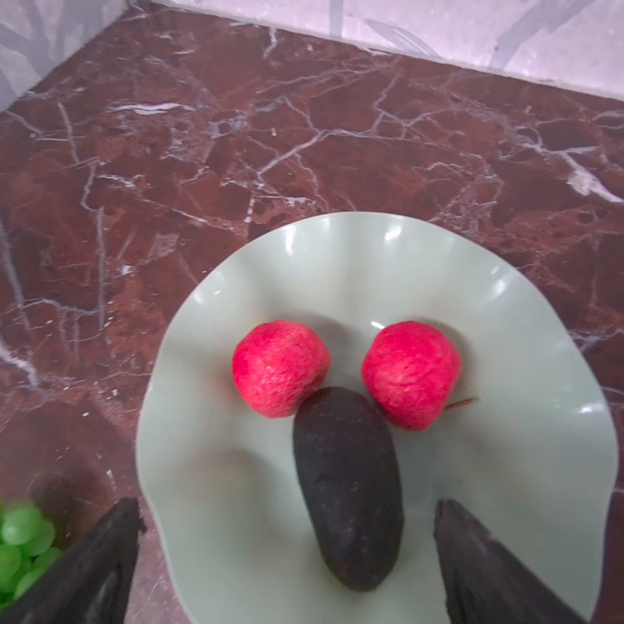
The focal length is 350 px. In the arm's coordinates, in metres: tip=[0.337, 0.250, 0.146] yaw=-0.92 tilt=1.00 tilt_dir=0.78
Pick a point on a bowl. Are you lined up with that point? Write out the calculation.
Bowl: pixel (518, 453)
Where the gripper would land if it went straight down: (313, 519)
Gap right in the image: about 0.104 m
Gap up in the image: about 0.026 m
Image right, in the arm's axes = (cos(yaw), sin(yaw)) = (cos(-0.92), sin(-0.92)) = (0.606, -0.796)
Image up, in the arm's axes = (-sin(yaw), cos(yaw)) = (0.796, 0.606)
Move = gap right * image right + gap up * image up = 0.104 * (0.606, -0.796) + 0.026 * (0.796, 0.606) = (0.084, -0.067) m
Goal = tip + move = (0.337, 0.250) + (0.084, -0.067) = (0.421, 0.183) m
Length of the move = sqrt(0.084^2 + (-0.067)^2) = 0.107 m
Lined up (within 0.02 m)? 0.107 >= 0.02, so no
